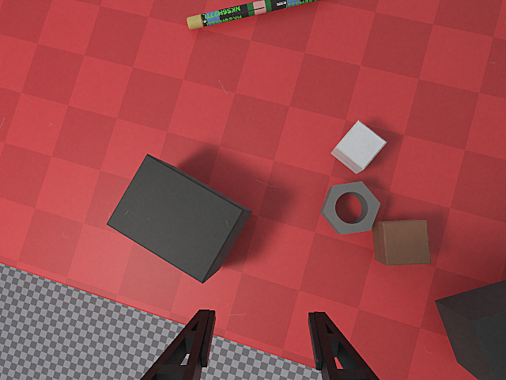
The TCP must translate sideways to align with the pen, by 21 millimeters left.
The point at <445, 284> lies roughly 198 millimeters from the fingertips.
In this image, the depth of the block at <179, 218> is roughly 219 millimeters.
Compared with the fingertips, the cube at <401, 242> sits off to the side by 101 millimeters right.
